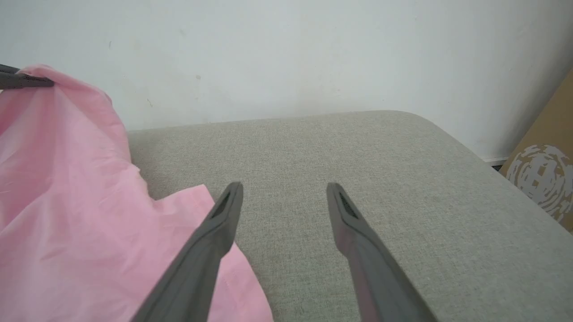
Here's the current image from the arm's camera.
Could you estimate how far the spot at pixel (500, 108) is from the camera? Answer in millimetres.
626mm

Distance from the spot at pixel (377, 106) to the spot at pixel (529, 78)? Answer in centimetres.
44.4cm

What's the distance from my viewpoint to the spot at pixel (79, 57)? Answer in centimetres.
43.3cm

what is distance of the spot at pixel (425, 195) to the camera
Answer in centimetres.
24.0cm

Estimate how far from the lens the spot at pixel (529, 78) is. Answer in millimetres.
570mm

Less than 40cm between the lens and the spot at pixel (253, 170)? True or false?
true

